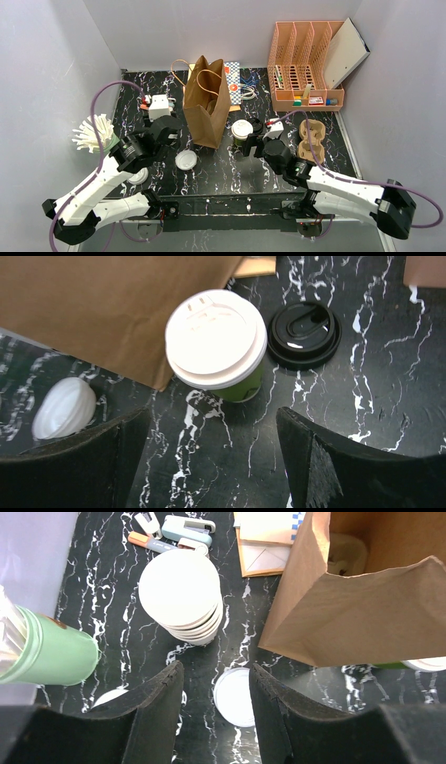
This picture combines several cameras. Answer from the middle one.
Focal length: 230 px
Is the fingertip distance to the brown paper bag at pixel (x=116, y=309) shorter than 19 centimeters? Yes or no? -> yes
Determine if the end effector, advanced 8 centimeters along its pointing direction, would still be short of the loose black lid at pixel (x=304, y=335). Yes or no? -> yes
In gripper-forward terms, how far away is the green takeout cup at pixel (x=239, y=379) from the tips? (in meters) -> Around 0.039 meters forward.
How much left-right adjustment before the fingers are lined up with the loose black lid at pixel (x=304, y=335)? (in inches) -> Around 4.0 inches to the right.
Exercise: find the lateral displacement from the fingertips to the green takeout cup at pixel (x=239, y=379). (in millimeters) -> Best guess: 21 millimeters to the right.
